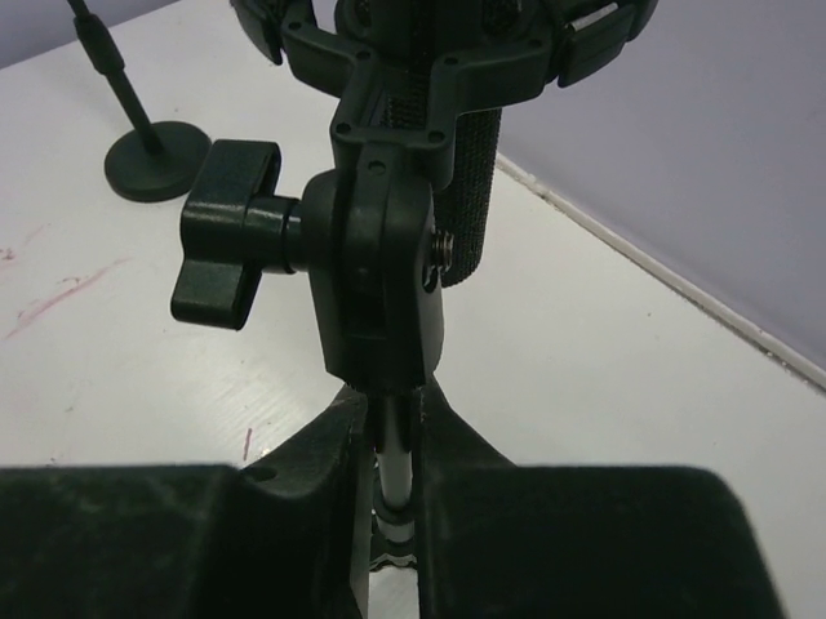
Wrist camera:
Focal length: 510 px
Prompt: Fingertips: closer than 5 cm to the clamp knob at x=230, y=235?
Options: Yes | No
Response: No

